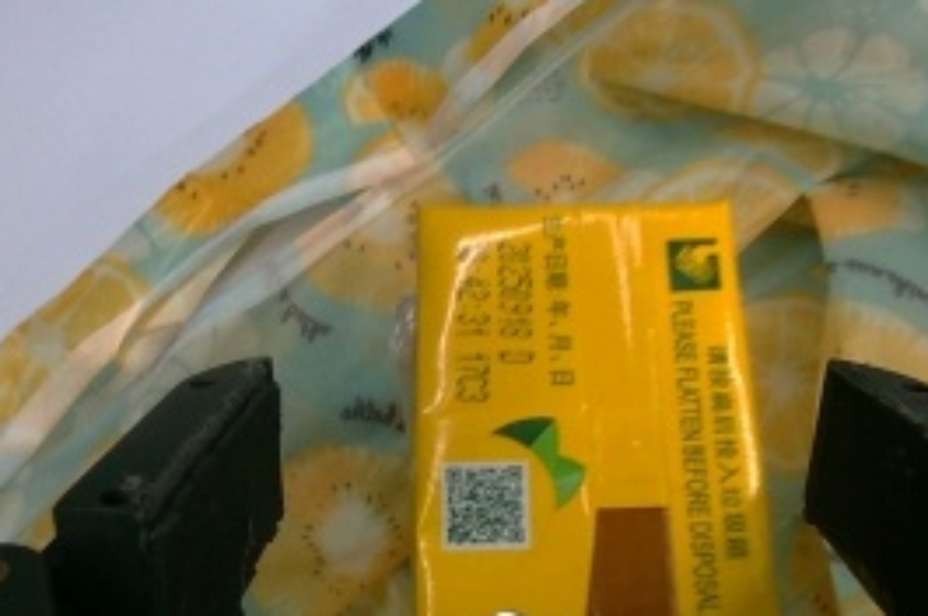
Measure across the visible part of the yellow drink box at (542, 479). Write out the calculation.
Physical span ≈ 3.9 cm
Opposite edges: (416, 482), (759, 475)
Span in the image = √((759 − 416)² + (482 − 475)²) = 343 px
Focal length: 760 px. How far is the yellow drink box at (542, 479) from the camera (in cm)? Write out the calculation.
Depth = focal length × physical span / span in the image = 760 × 3.9 / 343 = 8.6 cm
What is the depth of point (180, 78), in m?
0.232
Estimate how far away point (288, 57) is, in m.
0.232
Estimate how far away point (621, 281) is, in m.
0.092
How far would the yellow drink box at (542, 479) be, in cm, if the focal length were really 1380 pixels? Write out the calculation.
Depth = focal length × physical span / span in the image = 1380 × 3.9 / 343 = 15.7 cm
